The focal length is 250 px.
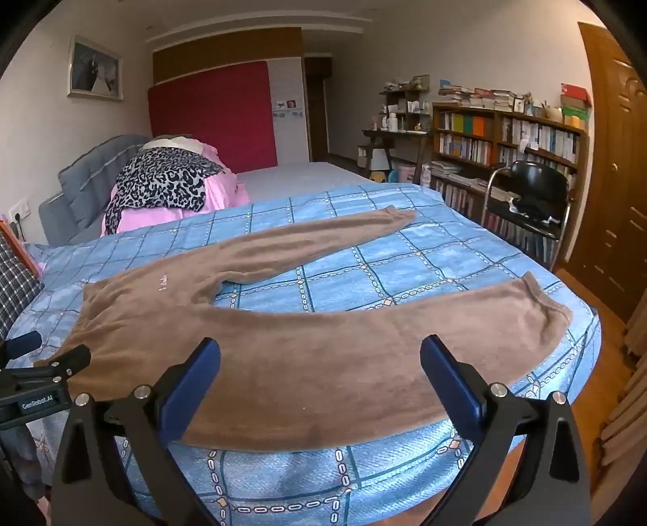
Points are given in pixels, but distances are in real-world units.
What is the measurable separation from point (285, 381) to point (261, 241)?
43.1 centimetres

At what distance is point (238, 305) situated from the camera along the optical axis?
17.76 inches

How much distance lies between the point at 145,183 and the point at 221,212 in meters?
0.67

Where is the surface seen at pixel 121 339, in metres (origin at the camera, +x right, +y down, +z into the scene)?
(-0.362, 0.131, 0.335)

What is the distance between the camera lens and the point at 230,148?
3151mm

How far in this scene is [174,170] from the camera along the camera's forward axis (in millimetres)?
1068

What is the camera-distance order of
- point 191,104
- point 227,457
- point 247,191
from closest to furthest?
point 227,457, point 247,191, point 191,104

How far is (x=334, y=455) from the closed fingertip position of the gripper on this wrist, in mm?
173

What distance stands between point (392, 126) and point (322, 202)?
8.825ft

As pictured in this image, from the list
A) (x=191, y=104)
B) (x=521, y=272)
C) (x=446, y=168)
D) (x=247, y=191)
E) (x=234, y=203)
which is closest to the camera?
(x=521, y=272)

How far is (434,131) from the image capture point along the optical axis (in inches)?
87.77

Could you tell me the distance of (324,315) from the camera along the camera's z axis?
0.38m

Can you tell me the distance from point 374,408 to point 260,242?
49.0 centimetres

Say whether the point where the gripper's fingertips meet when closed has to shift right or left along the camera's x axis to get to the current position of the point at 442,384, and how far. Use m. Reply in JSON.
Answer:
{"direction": "right", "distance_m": 0.047}

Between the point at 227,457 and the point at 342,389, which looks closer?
the point at 227,457

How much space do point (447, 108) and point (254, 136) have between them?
2.59m

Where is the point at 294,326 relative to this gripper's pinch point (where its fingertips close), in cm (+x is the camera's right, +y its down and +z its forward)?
(-4.0, 5.1, 23.6)

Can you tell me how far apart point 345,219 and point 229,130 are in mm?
3277

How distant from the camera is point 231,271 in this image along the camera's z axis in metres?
0.49

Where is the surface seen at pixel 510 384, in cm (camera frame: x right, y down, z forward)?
(24.0, 14.6, 22.1)

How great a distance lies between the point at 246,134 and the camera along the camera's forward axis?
313.6cm

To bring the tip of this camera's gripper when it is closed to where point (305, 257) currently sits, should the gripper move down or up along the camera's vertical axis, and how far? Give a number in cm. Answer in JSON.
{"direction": "up", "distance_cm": 6.0}

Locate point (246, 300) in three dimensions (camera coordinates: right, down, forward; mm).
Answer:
(-141, 62, 464)

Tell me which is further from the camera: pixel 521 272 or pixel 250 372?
pixel 521 272

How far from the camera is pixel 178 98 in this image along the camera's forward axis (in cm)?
258.5

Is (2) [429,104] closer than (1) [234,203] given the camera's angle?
No

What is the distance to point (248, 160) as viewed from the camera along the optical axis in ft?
10.84
